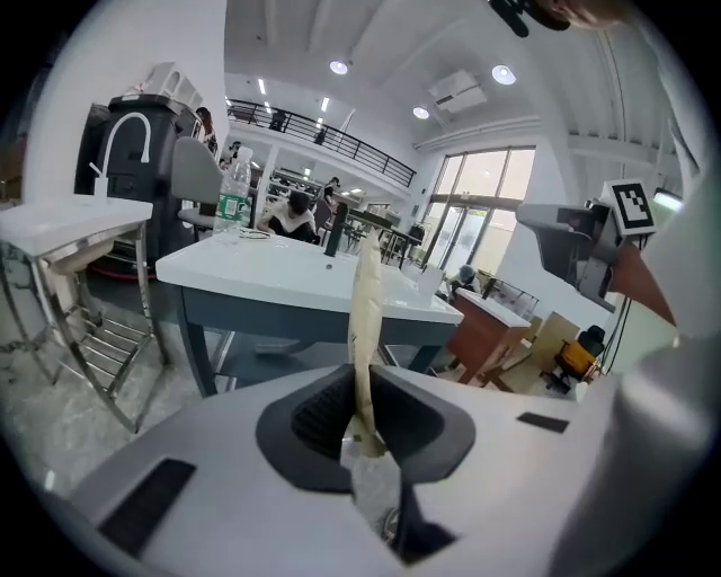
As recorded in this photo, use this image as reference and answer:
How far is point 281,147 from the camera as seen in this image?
3957mm

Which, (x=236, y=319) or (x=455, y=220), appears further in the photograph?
(x=455, y=220)

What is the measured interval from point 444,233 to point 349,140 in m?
4.61

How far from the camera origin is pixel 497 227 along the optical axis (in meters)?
3.55

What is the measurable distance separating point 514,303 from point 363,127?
683.3 centimetres

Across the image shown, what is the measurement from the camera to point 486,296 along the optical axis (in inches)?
43.19

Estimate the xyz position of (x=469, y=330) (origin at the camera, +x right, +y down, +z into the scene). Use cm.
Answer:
(66.8, 27.4, 92.6)

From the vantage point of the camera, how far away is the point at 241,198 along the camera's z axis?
302 mm

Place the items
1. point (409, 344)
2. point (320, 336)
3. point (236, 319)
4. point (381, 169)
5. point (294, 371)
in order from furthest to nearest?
1. point (381, 169)
2. point (294, 371)
3. point (409, 344)
4. point (320, 336)
5. point (236, 319)

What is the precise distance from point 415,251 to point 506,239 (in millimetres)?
2951

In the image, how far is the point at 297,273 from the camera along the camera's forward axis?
325 mm

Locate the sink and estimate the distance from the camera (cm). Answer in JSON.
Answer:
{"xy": [282, 277], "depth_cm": 28.0}

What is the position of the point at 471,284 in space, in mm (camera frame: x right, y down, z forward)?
(1617, -25, 2228)

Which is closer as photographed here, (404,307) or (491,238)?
(404,307)

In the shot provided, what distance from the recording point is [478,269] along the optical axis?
3.42 metres

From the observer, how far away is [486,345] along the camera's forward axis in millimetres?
811

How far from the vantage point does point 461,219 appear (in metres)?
4.45

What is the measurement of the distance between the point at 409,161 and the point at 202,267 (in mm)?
7550
